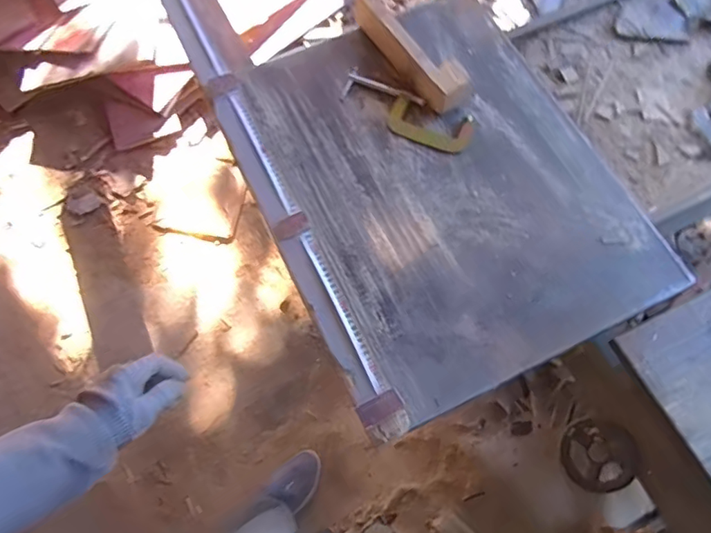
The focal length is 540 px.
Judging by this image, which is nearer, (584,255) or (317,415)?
(584,255)

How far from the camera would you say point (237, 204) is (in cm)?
169.6

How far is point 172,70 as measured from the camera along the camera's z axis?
5.732 ft

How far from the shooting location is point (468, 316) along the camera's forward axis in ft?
2.640

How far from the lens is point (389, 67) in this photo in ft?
3.189

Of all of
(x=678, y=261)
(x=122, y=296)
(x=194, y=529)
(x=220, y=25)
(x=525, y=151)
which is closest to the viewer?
(x=678, y=261)

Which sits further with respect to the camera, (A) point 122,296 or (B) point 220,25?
(A) point 122,296

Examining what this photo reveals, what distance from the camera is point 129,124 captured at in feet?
5.720

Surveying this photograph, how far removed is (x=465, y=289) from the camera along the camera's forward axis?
82.6 centimetres

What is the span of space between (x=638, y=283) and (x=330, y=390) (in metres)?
0.885

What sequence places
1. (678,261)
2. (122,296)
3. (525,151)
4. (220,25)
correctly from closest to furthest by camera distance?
(678,261) → (525,151) → (220,25) → (122,296)

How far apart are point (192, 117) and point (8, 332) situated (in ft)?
2.794

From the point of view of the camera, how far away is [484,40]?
1.029 metres

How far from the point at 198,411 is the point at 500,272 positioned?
38.89 inches

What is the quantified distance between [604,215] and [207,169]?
125.4cm

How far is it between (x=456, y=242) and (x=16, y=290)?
4.458ft

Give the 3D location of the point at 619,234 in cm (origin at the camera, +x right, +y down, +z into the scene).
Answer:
(42.0, -5.0, 85.7)

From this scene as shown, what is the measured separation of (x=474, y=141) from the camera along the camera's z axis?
94.2 cm

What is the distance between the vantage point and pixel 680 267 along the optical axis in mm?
838

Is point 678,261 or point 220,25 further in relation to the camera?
point 220,25

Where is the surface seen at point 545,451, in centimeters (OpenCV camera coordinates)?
(43.6, 42.4, 120.7)

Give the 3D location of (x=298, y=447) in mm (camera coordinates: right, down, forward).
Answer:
(-153, 488, 1419)

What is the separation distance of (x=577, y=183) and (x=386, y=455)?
0.821m
